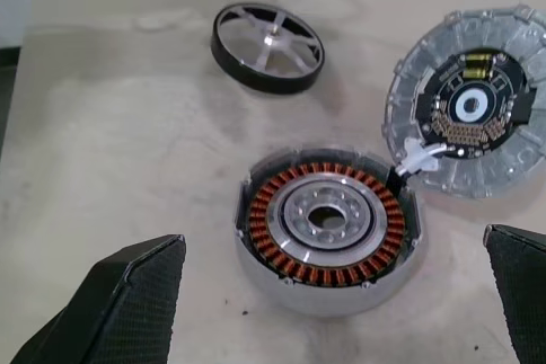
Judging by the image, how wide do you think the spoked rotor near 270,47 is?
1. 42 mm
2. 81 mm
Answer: 2. 81 mm
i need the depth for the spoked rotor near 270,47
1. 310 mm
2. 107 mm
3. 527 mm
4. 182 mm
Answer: 1. 310 mm
